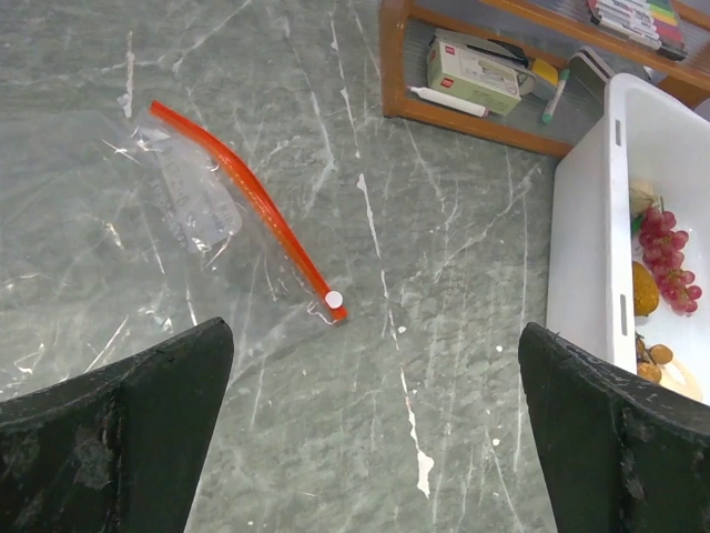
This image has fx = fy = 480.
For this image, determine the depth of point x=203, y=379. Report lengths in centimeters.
12.9 centimeters
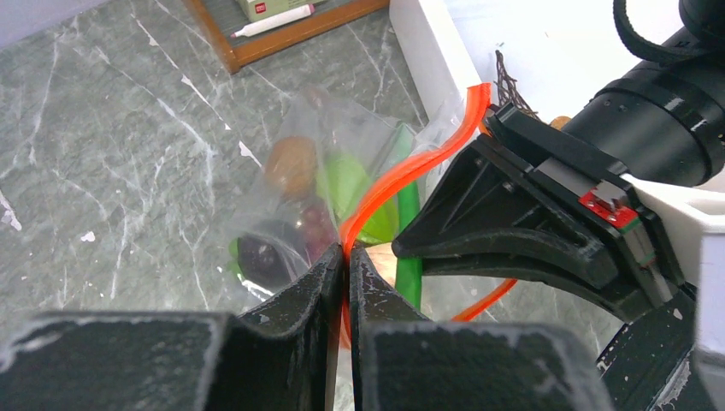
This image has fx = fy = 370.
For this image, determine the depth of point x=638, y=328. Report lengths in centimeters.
39.4 centimeters
